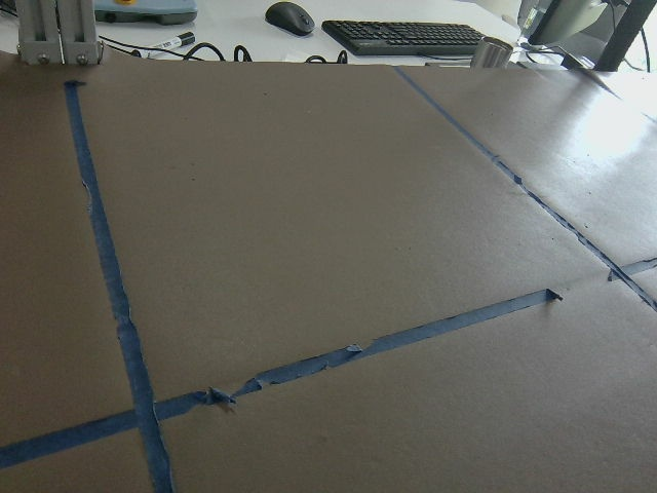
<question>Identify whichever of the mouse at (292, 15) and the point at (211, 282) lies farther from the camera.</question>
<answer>the mouse at (292, 15)</answer>
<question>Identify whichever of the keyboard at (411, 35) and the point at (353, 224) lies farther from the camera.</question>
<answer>the keyboard at (411, 35)</answer>
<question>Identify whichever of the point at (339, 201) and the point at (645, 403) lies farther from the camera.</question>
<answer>the point at (339, 201)</answer>
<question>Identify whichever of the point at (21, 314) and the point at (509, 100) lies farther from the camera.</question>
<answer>the point at (509, 100)</answer>
